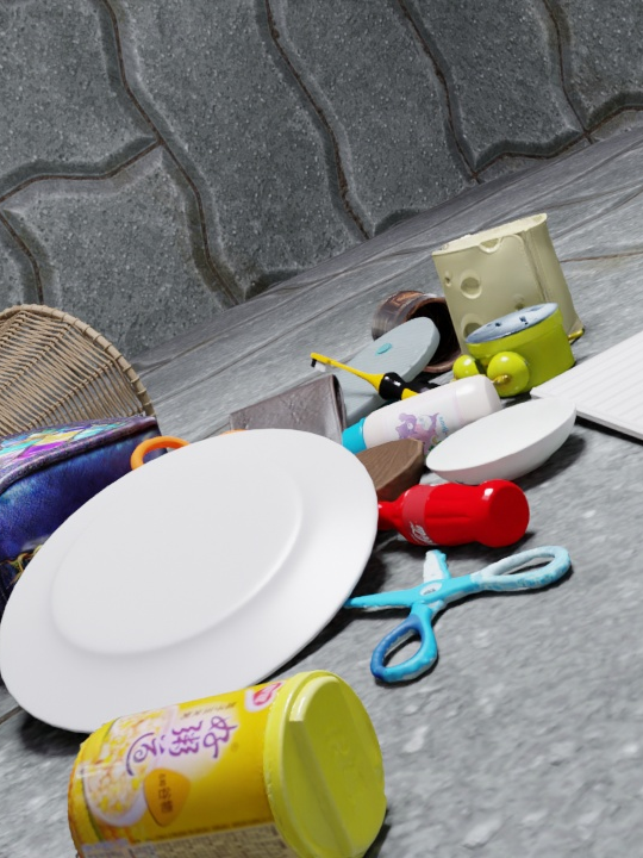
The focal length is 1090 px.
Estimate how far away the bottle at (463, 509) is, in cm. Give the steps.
Opposite edges: (377, 513), (530, 513)
True span ≈ 8.8 cm
Span in pixels = 530 - 377 = 153 px
Depth = focal length × true span / span in pixels = 1090 × 8.8 / 153 = 62.7 cm
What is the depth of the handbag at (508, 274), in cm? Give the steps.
Opposite edges: (533, 214), (574, 341)
True span ≈ 12.1 cm
Span in pixels = √((574 - 533)² + (341 - 214)²) = 133 px
Depth = focal length × true span / span in pixels = 1090 × 12.1 / 133 = 99.2 cm
